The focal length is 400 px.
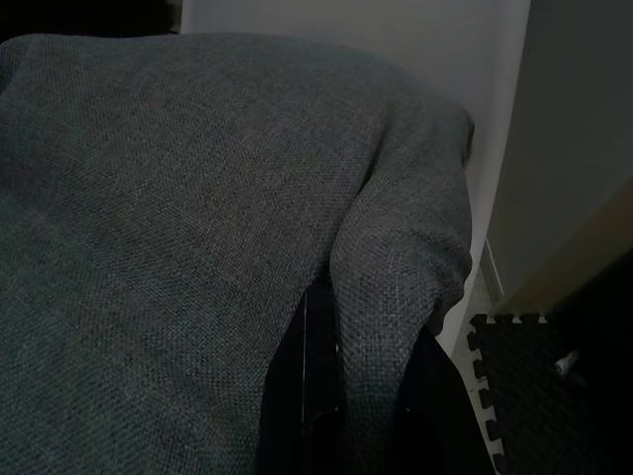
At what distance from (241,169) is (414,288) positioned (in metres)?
0.058

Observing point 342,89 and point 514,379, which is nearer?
point 342,89

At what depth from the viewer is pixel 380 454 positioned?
0.067m

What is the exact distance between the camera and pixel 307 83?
0.138 metres

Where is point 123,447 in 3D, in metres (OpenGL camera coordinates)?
(-0.035, -0.039, -0.073)

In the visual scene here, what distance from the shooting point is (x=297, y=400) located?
0.064 m

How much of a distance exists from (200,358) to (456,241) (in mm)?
67

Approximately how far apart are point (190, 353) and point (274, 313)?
20 millimetres

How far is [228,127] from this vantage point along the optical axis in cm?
11.7

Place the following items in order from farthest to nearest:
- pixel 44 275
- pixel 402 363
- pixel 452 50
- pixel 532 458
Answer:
pixel 532 458 → pixel 452 50 → pixel 44 275 → pixel 402 363

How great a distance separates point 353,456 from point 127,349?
5.0 cm

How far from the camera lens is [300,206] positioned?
109 millimetres

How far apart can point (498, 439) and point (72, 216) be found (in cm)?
87.8

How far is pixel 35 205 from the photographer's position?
0.107 meters

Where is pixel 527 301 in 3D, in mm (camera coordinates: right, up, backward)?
(449, -147, -852)

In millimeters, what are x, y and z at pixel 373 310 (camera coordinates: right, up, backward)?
(11, -15, -75)

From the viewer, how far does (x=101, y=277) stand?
0.309 ft

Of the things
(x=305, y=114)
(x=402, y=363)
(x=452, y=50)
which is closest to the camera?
(x=402, y=363)

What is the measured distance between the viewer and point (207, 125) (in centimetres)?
11.6

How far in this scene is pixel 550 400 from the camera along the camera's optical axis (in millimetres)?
793

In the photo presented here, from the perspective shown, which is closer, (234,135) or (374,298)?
(374,298)

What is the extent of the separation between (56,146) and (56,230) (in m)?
0.026

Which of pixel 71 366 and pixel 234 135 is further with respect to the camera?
pixel 234 135
